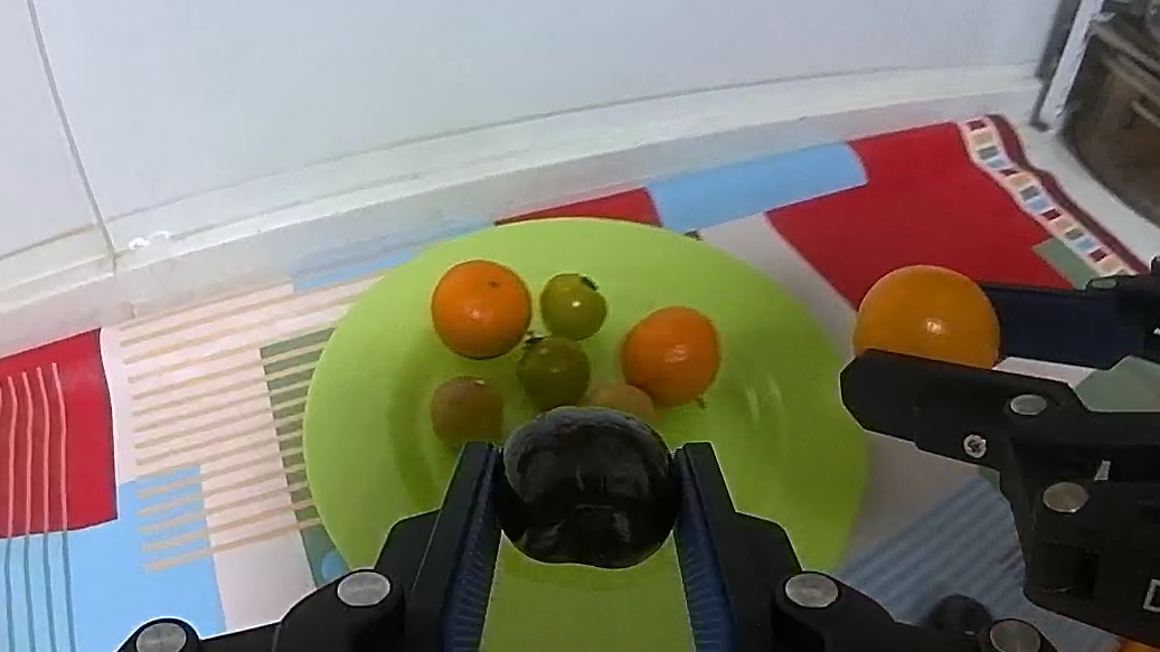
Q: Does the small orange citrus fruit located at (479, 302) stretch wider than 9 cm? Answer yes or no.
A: No.
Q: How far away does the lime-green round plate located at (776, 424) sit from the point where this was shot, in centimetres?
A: About 26.5 cm from the camera.
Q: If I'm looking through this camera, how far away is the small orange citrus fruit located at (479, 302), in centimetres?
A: That's 26.9 cm.
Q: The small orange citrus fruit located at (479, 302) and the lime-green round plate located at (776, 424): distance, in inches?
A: Roughly 5.1 in.
